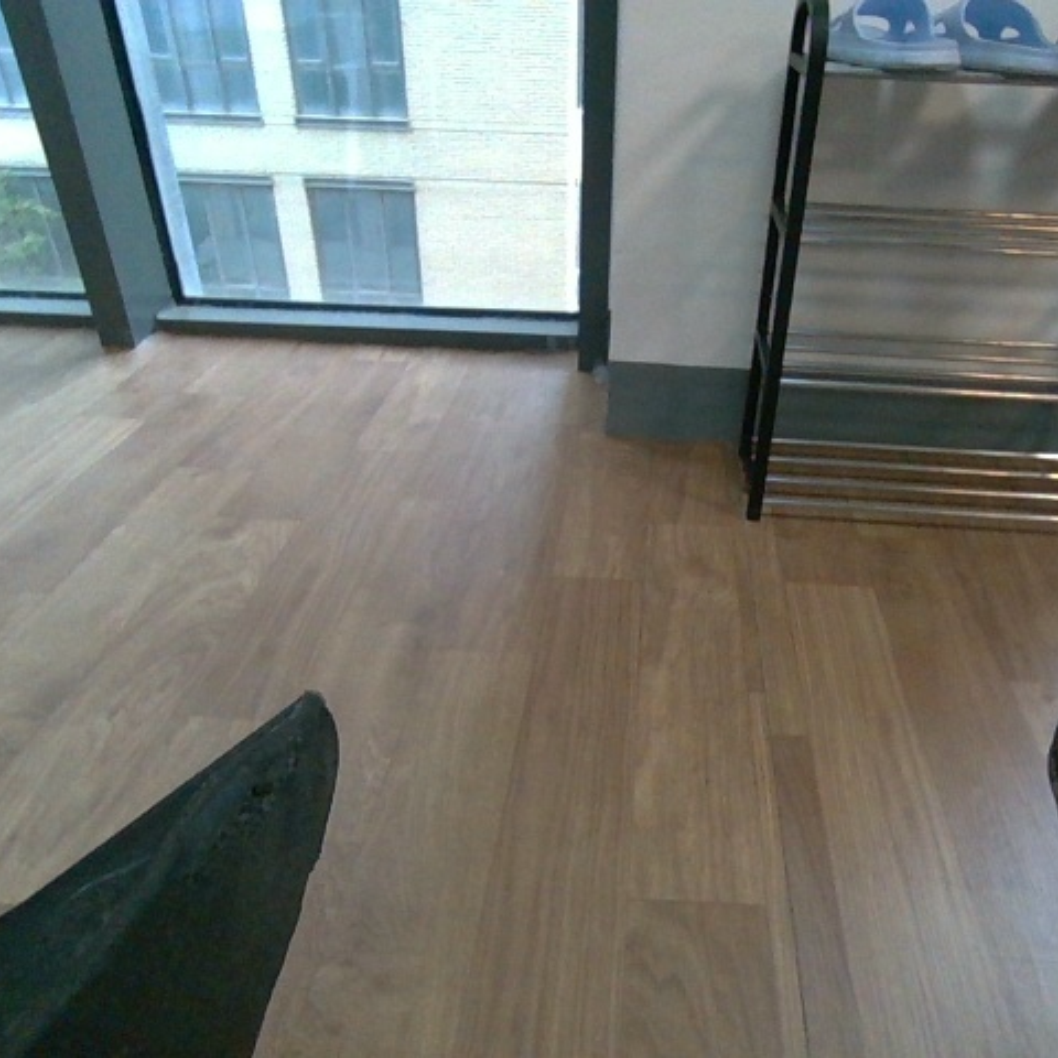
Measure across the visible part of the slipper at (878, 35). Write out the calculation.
Real span ≈ 9.8 cm
Opposite edges: (829, 35), (935, 35)
Span in pixels = 935 - 829 = 106 px
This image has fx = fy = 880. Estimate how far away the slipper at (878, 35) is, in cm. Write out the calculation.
Distance = focal length · real span / span in pixels = 880 · 9.8 / 106 = 81.4 cm
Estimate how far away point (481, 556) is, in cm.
102.3
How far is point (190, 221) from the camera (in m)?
1.625
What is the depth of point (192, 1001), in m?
0.073
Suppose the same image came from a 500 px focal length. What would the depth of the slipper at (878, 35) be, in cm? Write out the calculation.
Distance = focal length · real span / span in pixels = 500 · 9.8 / 106 = 46.2 cm
